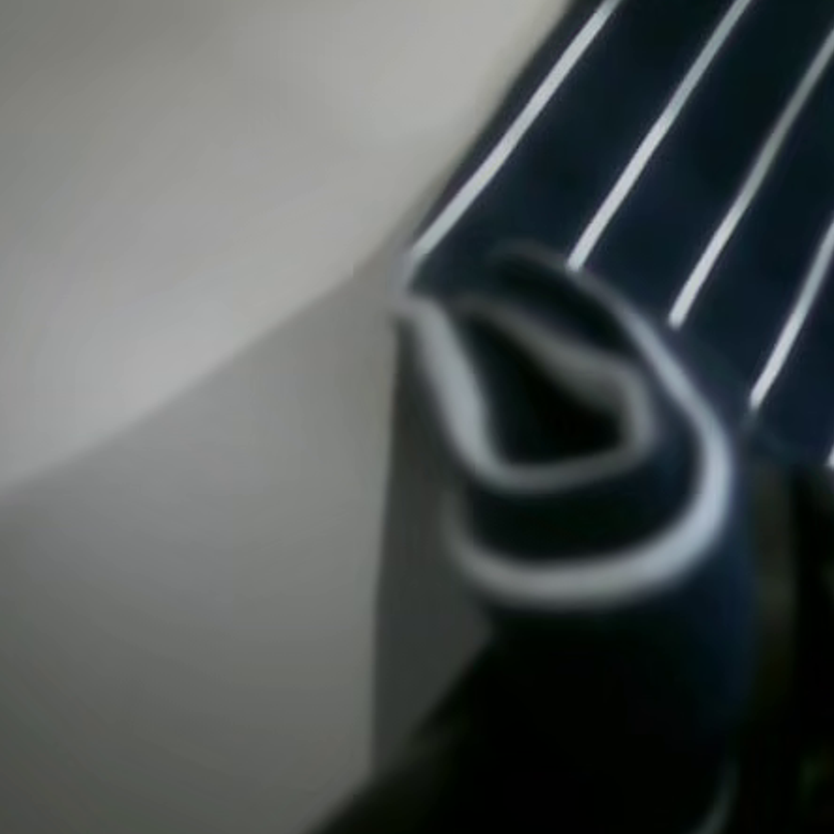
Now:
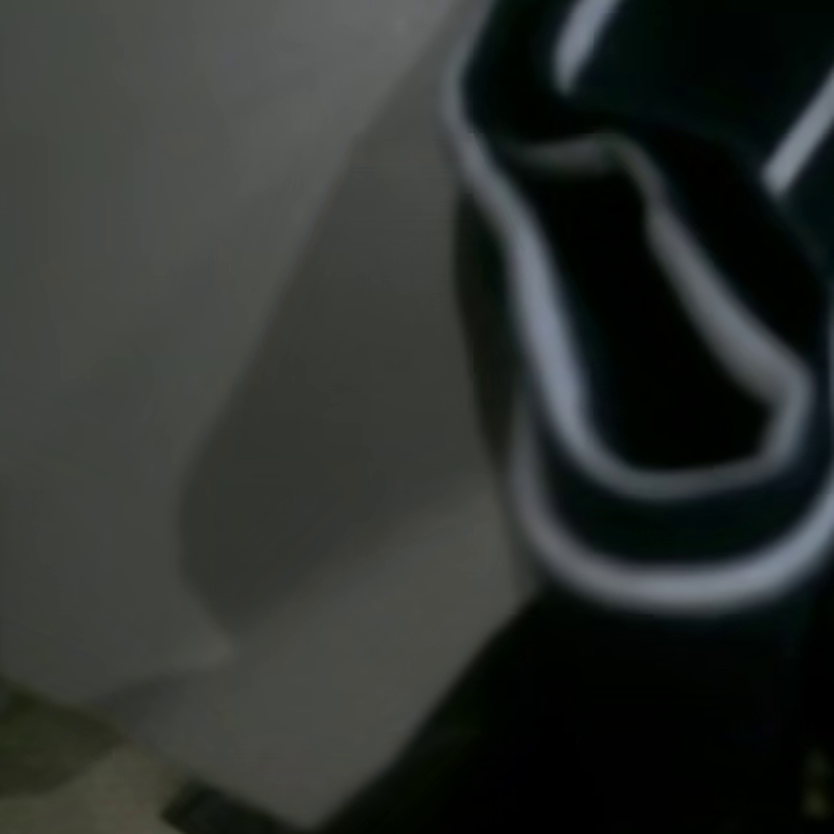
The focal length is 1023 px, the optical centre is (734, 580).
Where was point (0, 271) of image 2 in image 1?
out of view
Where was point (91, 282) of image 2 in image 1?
out of view
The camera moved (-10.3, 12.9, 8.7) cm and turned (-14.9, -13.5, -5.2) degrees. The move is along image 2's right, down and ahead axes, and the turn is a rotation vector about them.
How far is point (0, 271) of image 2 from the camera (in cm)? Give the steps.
Match in image 1: out of view, so can't triangulate
Depth ≈ 9.9 cm
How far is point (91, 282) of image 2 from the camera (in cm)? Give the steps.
Match in image 1: out of view, so can't triangulate
Depth ≈ 10.1 cm
